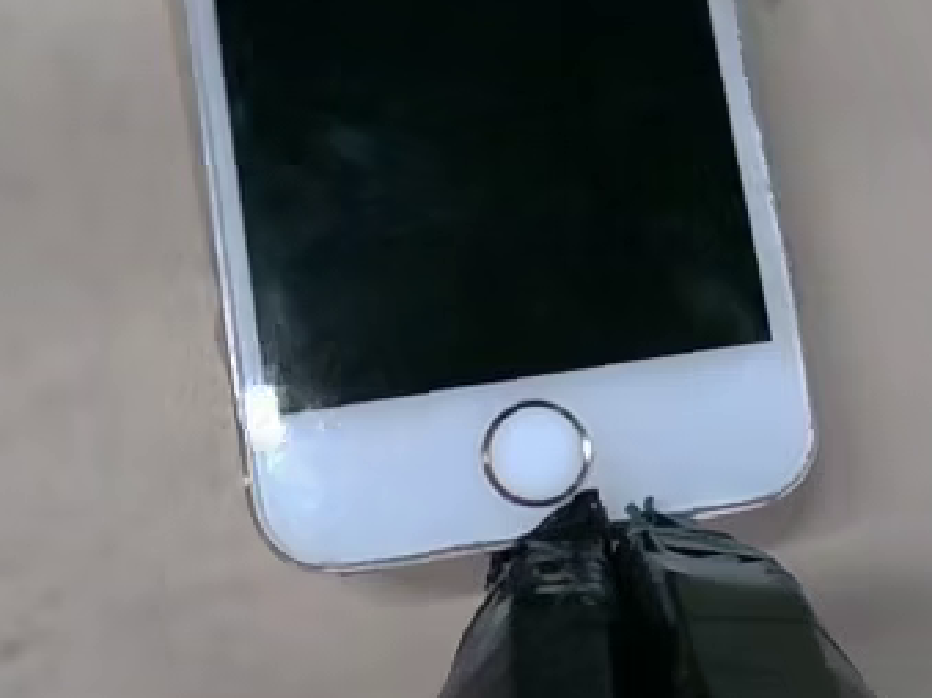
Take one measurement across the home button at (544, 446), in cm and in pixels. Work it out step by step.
Physical span: about 1.1 cm
Edge pixels: (498, 493), (572, 419)
Span in pixels = sqrt((572 - 498)^2 + (493 - 419)^2) = 105 px
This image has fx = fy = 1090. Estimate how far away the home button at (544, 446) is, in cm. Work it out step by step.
Distance from the camera = focal length * physical span / span in pixels = 1090 * 1.1 / 105 = 11.4 cm
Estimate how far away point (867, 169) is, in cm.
12.7
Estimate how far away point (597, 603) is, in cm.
7.8
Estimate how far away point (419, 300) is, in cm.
11.7
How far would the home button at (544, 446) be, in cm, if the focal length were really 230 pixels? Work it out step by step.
Distance from the camera = focal length * physical span / span in pixels = 230 * 1.1 / 105 = 2.4 cm
